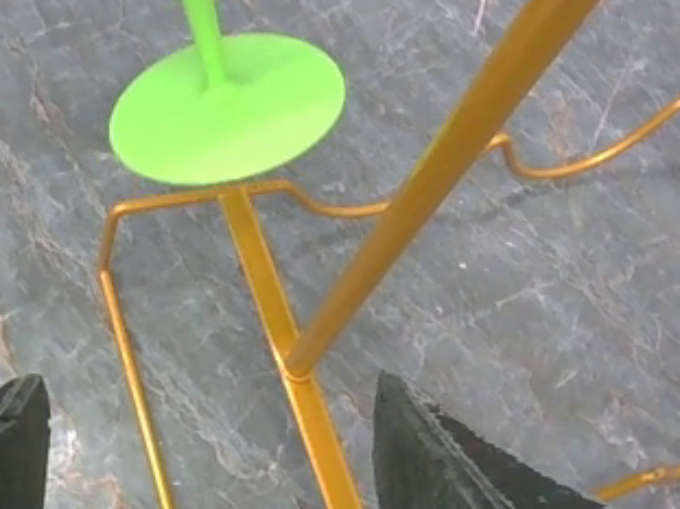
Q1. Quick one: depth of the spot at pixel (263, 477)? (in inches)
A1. The camera is 14.2 in from the spot at pixel (263, 477).

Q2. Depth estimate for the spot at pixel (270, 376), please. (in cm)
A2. About 38.3 cm from the camera.

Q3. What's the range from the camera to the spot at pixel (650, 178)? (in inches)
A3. Close to 19.1 in.

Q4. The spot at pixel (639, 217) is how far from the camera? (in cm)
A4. I'd estimate 47.2 cm.

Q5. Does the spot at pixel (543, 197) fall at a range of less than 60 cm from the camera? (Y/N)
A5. Y

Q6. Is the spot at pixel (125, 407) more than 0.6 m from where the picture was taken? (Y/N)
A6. N

